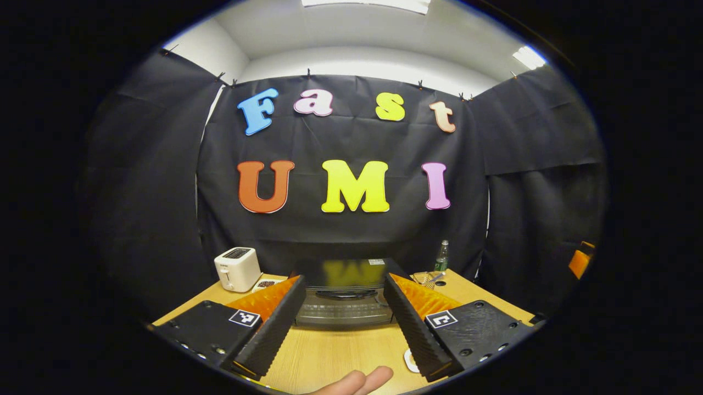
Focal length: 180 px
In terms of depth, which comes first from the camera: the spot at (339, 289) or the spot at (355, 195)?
The spot at (339, 289).
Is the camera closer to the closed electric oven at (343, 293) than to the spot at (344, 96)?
Yes.
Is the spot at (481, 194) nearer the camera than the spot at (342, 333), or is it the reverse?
The spot at (342, 333).
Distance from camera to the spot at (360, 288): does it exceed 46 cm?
No.
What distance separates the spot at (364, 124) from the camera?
84 cm.
